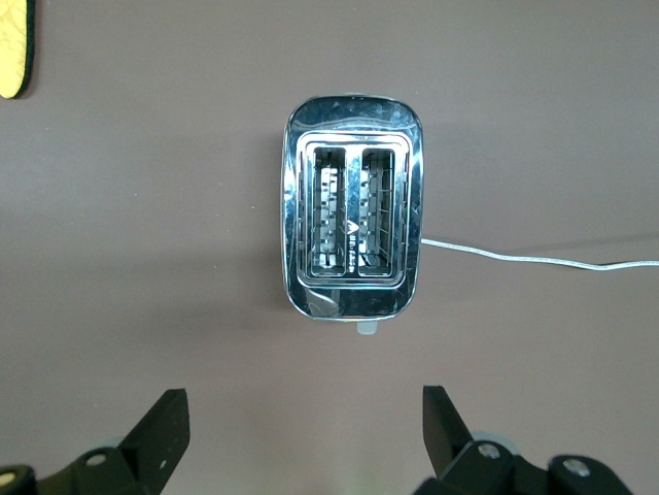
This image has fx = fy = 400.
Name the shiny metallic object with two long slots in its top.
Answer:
It is a toaster.
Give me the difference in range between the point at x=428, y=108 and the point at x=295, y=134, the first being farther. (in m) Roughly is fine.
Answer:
around 0.18 meters
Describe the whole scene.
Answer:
A chrome-topped toaster sits on a bare greyish-brown surface, with a pale cord running off to the right. Part of a yellow object with a dark edge shows in the top left corner. Two black gripper fingers reach in from the bottom corners.
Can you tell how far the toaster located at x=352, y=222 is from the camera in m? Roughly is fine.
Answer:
around 0.44 meters
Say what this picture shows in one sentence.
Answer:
A shiny two-slot toaster seen from above on a plain greyish-brown surface, with black gripper fingers at the bottom of the view.
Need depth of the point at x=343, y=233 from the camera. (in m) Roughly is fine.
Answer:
around 0.45 meters
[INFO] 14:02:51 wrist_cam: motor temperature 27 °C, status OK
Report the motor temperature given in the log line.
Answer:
27 °C
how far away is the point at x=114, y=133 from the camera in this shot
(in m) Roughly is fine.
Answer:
around 0.59 meters
